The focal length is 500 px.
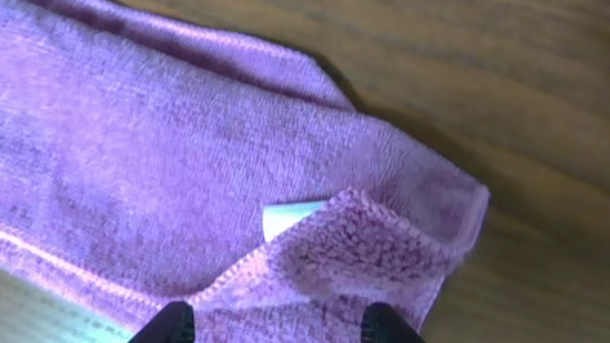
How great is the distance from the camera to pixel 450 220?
165mm

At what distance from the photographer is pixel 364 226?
15.0cm

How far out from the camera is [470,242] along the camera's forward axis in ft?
0.545

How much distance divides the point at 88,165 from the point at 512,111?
6.02 inches

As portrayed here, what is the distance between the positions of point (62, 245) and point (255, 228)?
7.1 centimetres

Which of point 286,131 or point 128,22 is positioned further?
point 128,22

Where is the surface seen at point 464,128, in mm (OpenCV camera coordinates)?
(55, -15, 177)

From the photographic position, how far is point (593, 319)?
163mm

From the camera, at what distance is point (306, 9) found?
19.0cm

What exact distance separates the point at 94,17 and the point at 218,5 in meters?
0.052

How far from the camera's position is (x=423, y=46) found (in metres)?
0.183

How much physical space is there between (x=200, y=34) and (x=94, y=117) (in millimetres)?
51

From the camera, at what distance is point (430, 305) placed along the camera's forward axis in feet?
0.542

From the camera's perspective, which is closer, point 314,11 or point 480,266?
point 480,266

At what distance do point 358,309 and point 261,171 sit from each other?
0.056 meters

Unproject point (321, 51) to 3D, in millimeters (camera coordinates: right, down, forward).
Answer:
(6, -45, 187)

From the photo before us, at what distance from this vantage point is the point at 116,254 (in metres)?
0.175

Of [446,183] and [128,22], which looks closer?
[446,183]

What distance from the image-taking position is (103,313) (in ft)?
0.572

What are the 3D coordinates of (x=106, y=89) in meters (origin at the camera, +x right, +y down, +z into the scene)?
(-0.073, -0.030, 0.180)

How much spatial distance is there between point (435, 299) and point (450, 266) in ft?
0.047
